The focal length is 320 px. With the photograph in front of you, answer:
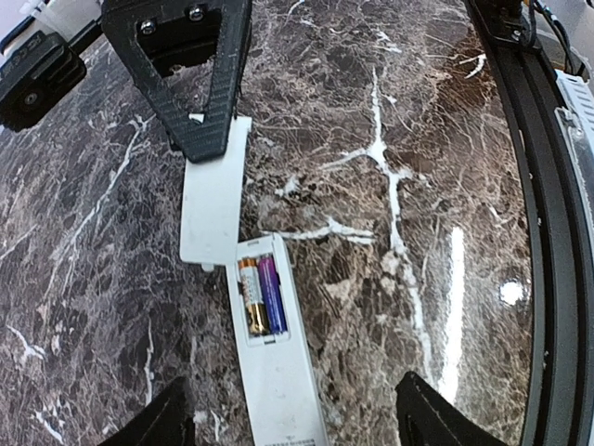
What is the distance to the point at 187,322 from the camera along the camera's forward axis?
7.40 inches

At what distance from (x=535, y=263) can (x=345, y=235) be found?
0.130 meters

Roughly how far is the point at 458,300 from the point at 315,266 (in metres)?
0.090

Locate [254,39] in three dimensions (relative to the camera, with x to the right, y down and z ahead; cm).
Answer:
(-3.8, -20.6, 31.4)

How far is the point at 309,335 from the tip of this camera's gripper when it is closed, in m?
0.082

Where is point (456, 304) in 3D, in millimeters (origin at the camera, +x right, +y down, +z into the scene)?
(98, 47, 165)

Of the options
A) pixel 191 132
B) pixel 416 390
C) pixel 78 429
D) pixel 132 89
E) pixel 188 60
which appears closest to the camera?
pixel 416 390

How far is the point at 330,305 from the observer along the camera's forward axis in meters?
0.179

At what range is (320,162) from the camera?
0.224 metres

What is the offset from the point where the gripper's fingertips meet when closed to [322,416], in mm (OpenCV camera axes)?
(15, 44, 50)

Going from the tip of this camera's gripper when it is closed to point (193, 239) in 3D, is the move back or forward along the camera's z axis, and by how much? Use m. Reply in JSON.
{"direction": "forward", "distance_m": 0.033}

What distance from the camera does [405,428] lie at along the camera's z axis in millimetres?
82

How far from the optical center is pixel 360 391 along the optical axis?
0.154 m

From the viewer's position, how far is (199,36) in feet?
0.403

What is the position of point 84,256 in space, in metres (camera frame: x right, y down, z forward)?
(-0.168, 0.027, 0.224)

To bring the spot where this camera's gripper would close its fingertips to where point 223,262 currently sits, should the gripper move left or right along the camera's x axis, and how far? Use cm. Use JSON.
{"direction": "left", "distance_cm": 2.9}

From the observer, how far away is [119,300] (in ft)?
0.664

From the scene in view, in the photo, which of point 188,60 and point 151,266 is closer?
point 188,60

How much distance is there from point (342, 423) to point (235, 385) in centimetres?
6.5

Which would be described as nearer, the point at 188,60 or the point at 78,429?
the point at 188,60

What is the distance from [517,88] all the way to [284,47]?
236 millimetres

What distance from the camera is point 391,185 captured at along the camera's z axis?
0.206 metres

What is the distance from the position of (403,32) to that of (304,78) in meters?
0.131

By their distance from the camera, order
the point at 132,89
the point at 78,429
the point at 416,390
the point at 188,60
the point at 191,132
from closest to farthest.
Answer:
the point at 416,390
the point at 191,132
the point at 188,60
the point at 78,429
the point at 132,89

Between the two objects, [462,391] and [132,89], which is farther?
[132,89]

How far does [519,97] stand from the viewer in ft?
0.727

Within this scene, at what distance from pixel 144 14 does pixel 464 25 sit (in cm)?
34.6
